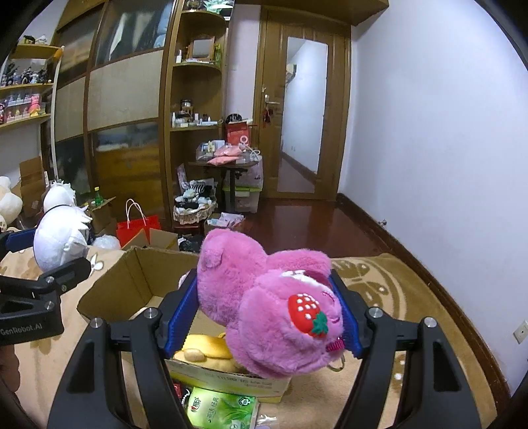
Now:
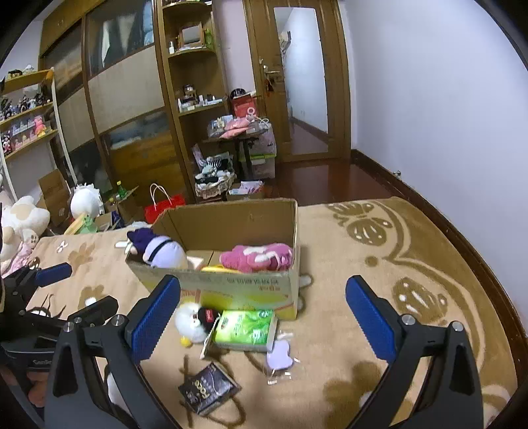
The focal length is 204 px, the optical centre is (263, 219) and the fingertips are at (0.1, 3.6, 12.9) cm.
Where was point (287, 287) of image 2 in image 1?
[282, 387]
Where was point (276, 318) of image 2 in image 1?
[258, 402]
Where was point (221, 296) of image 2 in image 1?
[193, 379]
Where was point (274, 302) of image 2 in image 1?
[259, 393]
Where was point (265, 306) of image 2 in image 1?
[248, 393]
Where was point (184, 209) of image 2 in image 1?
[154, 252]
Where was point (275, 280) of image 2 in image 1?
[268, 383]
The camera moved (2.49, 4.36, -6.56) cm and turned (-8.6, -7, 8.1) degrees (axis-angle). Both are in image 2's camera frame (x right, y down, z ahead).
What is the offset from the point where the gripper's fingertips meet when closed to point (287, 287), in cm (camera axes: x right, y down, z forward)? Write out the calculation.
In image 1: (282, 387)
Lens distortion: too large to triangulate
Estimated depth ≈ 21.0 cm
Right of the camera ≈ 2.6 cm
Down from the camera ≈ 7.3 cm
From the fingertips = (right, down, depth) − fingertips = (2.6, 7.3, 21.0) − (0.1, 3.6, 12.9) = (2.5, 3.7, 8.1) cm
Between the fingers? no
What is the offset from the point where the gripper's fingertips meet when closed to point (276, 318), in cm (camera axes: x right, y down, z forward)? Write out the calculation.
In image 1: (258, 402)
Lens distortion: too large to triangulate
Estimated depth ≈ 24.8 cm
Right of the camera ≈ 1.8 cm
Down from the camera ≈ 13.2 cm
From the fingertips = (right, down, depth) − fingertips = (1.8, 13.2, 24.8) − (0.1, 3.6, 12.9) = (1.7, 9.6, 11.9) cm
Between the fingers? no
